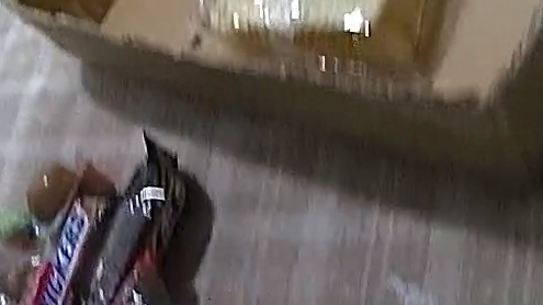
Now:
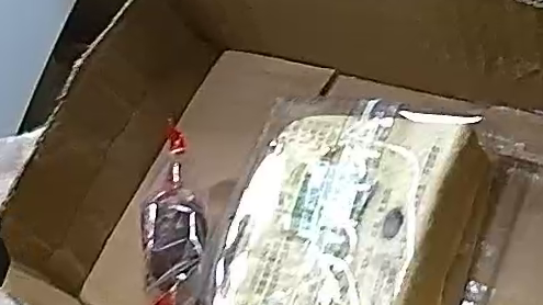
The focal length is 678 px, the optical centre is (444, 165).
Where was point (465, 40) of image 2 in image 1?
out of view
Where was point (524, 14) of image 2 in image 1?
out of view
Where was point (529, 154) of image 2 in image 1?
out of view
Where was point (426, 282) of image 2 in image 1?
out of view
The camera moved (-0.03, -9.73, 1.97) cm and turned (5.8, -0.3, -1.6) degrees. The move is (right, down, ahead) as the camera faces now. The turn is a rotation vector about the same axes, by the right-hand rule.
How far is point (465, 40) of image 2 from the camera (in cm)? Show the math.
Same point in image 1: out of view, so can't triangulate
Depth ≈ 25.7 cm
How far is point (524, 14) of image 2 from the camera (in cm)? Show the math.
Same point in image 1: out of view, so can't triangulate
Depth ≈ 23.2 cm
